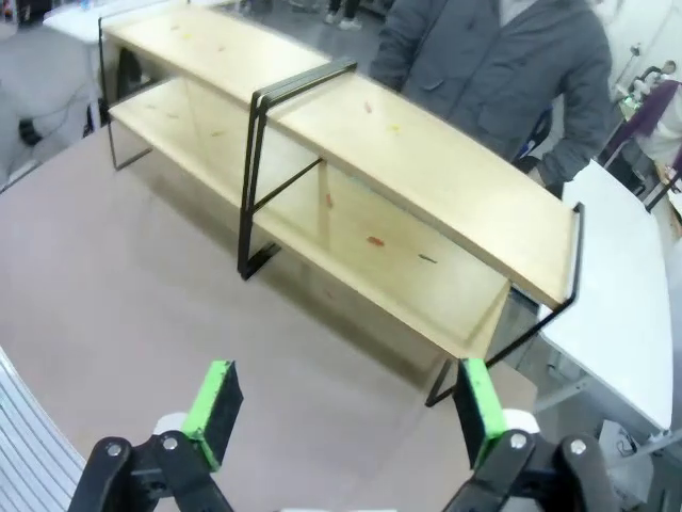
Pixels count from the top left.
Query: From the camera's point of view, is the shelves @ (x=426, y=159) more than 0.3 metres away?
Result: yep
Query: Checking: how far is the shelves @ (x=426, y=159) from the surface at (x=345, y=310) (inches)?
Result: roughly 13.5 inches
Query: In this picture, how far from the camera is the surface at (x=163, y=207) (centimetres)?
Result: roughly 72.9 centimetres
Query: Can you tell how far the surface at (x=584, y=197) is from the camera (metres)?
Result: roughly 1.192 metres
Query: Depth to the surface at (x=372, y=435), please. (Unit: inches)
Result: roughly 22.4 inches
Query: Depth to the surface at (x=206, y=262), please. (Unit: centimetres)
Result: roughly 68.1 centimetres
